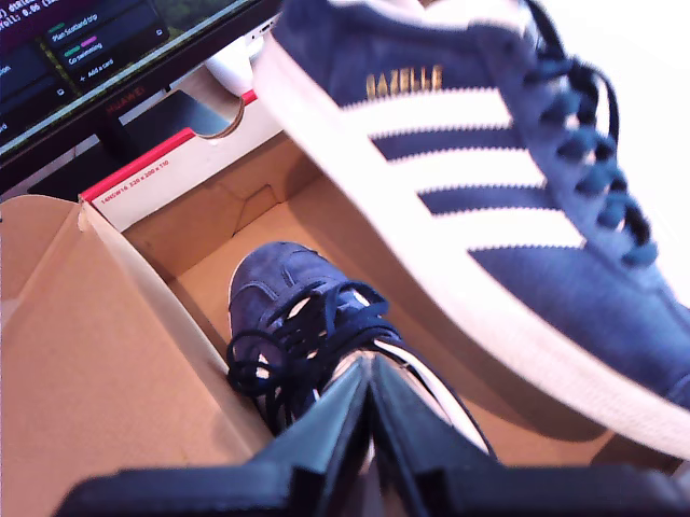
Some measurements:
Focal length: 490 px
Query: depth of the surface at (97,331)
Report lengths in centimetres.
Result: 26.8 cm
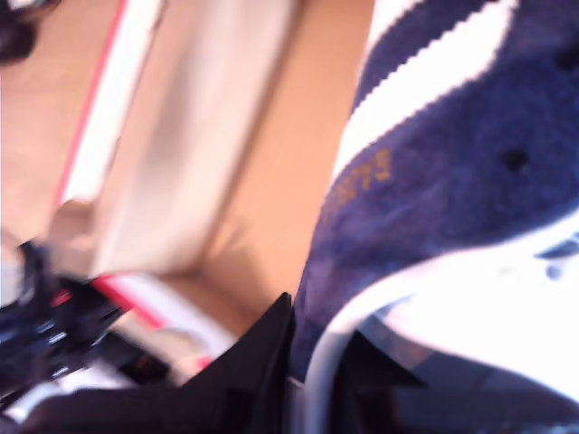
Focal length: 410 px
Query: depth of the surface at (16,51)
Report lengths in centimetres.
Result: 60.9 cm
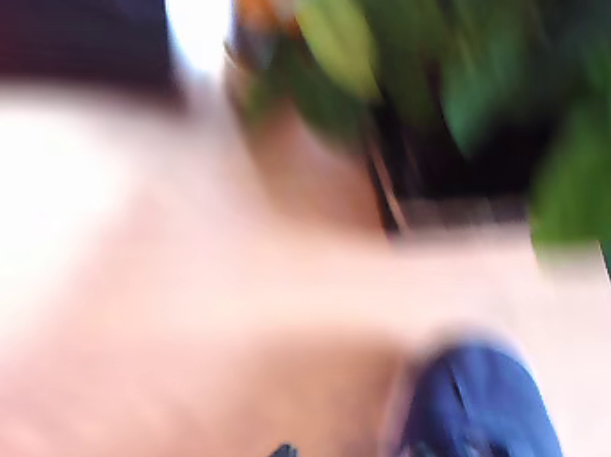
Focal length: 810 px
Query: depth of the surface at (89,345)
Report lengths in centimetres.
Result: 45.9 cm
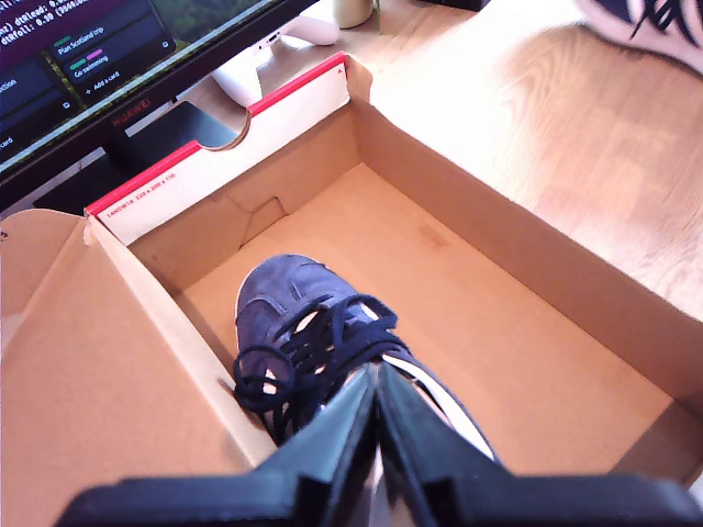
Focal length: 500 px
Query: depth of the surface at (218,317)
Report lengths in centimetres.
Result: 38.4 cm
